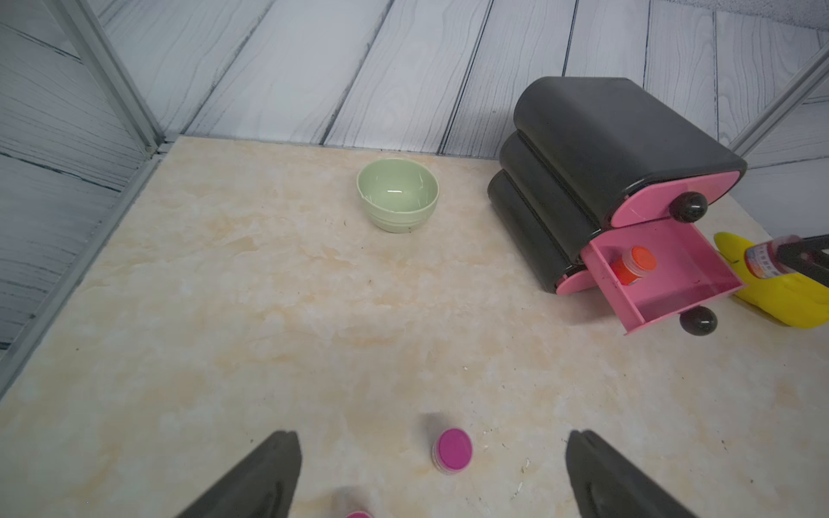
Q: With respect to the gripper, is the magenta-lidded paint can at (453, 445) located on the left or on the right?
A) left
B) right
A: B)
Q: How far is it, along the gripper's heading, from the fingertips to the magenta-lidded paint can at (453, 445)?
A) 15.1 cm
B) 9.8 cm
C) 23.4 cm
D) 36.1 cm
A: B)
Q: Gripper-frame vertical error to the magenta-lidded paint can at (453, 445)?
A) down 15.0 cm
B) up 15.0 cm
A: A)
